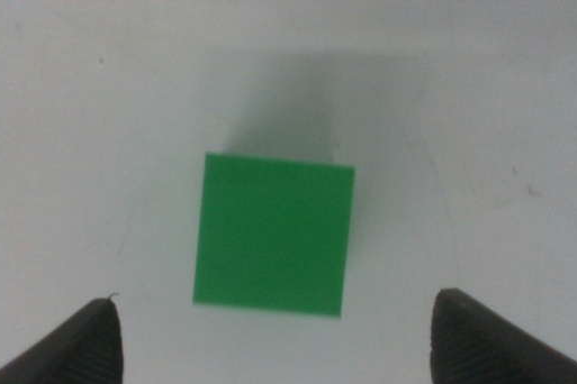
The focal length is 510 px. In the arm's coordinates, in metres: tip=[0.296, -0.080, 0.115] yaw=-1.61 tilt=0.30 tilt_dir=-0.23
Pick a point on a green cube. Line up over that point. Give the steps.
Green cube: at (276, 235)
Spot straight below the gripper: (262, 283)
Offset right in the picture: about 0.005 m
Offset up in the picture: about 0.017 m
Picture right, in the arm's axes = (cos(yaw), sin(yaw)) = (cos(-1.61), sin(-1.61)) = (-0.039, -0.999)
Picture up, in the arm's axes = (-sin(yaw), cos(yaw)) = (0.999, -0.039)
Move = offset right * picture right + offset up * picture up = 0.005 * (-0.039, -0.999) + 0.017 * (0.999, -0.039) = (0.017, -0.006) m
New position = tip + move = (0.296, -0.080) + (0.017, -0.006) = (0.313, -0.086) m
Length of the move = sqrt(0.017^2 + (-0.006)^2) = 0.018 m
Lined up before moving (within 0.02 m)? 0.018 < 0.02, so yes
